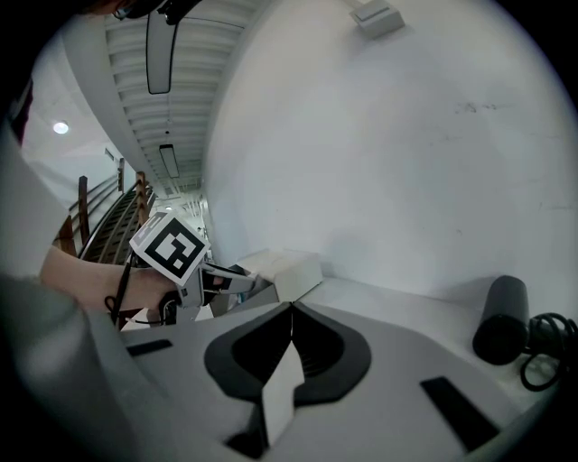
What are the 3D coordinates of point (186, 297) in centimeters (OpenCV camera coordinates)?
(-13.1, 8.2, 13.7)

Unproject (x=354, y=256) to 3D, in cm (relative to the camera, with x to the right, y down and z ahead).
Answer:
(15.0, 5.8, 30.3)

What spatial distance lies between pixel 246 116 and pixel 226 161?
0.48 m

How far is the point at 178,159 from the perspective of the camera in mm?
2118

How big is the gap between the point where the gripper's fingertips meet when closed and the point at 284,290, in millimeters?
187

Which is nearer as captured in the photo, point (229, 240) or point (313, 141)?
point (313, 141)

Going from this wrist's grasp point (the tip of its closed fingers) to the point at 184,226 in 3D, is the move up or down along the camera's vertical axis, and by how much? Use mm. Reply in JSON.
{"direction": "up", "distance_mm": 60}

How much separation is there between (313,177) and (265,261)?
0.889 ft

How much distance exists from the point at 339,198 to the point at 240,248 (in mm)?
972

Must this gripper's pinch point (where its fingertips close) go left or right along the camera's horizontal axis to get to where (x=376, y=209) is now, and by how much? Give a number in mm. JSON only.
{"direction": "right", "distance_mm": 174}

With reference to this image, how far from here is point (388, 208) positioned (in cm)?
22.1

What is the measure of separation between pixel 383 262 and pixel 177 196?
15.374 feet

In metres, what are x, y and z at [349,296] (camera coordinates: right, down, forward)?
(0.130, 0.144, 0.276)

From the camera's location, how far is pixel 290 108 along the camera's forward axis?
13.39 inches

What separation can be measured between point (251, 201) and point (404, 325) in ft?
2.45

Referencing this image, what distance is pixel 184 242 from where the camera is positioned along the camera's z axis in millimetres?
139

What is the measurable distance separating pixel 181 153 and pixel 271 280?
3135 millimetres

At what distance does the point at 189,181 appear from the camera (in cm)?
293.1

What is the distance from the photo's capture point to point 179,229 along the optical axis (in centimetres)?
13.6

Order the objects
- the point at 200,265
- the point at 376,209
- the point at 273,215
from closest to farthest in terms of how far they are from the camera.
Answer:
the point at 200,265 → the point at 376,209 → the point at 273,215

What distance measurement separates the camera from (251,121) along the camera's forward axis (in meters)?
0.54

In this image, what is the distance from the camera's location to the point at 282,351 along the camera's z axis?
0.290 ft

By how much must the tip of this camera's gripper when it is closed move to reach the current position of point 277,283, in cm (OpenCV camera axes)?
(-2.0, 5.3, 16.3)

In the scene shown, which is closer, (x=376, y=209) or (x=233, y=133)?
(x=376, y=209)

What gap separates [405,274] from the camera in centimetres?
21.3

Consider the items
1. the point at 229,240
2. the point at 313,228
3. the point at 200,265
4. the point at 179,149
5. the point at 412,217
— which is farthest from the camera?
the point at 179,149

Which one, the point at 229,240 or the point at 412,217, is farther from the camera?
the point at 229,240
